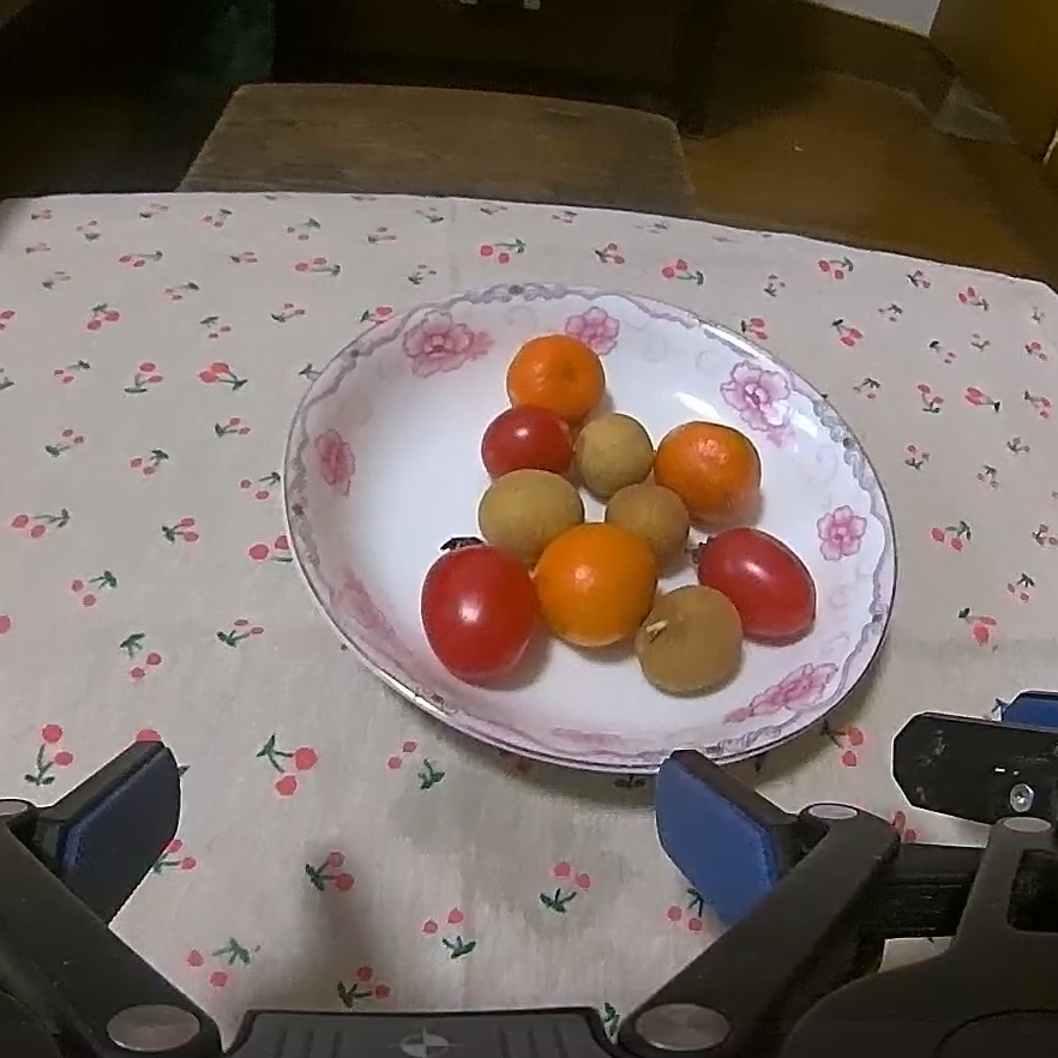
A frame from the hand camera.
If a scanner moves across this frame left to right, which of the red tomato at x=756, y=571 or the small round orange mandarin at x=555, y=371 gets scanned earlier?
[A] the small round orange mandarin
[B] the red tomato
A
Suppose the image is mirrored top-to-bottom; is the red tomato at x=756, y=571 then positioned lower in it than the small round orange mandarin at x=555, y=371?
[A] no
[B] yes
A
Keeping the red tomato at x=756, y=571 visible while masking the small round orange mandarin at x=555, y=371, from which side of the image should a card slide in: left or right?
[A] left
[B] right
A
